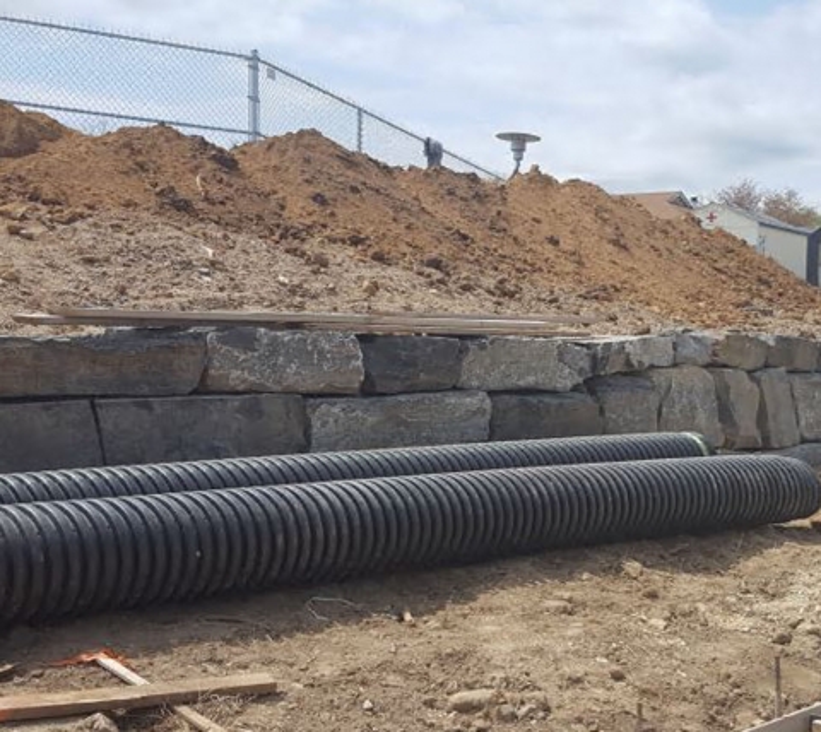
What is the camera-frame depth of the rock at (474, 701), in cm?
404.3
